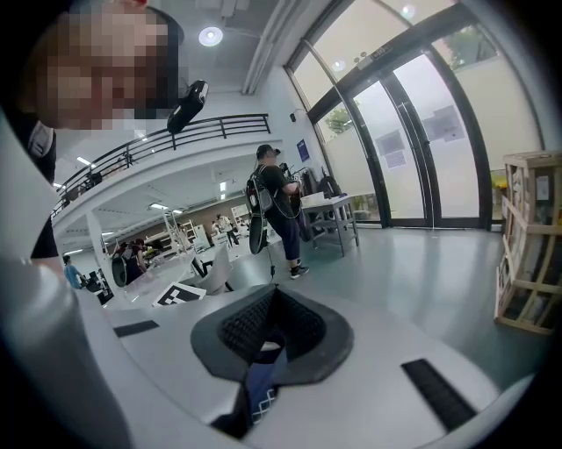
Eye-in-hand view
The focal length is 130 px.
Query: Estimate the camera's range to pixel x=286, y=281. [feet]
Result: about 5.4 ft
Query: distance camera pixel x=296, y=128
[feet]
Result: about 8.8 ft
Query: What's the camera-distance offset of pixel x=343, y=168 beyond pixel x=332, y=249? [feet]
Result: about 1.3 ft
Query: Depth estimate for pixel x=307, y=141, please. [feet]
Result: about 8.4 ft
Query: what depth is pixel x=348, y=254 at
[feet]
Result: about 5.6 ft
